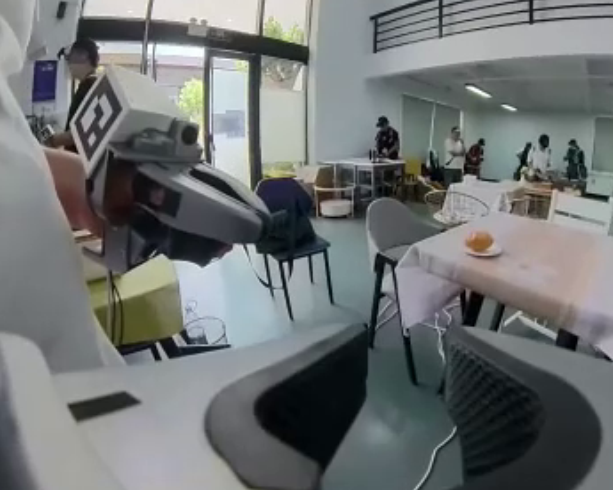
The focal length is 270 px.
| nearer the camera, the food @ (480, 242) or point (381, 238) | The food @ (480, 242). |
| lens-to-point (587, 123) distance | 11.4 feet. |
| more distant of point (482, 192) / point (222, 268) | Point (222, 268). |
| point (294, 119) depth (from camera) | 15.2 feet. |
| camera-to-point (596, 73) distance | 6.4 feet. |
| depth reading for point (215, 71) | 12.3 feet. |
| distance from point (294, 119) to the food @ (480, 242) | 15.1 feet. |
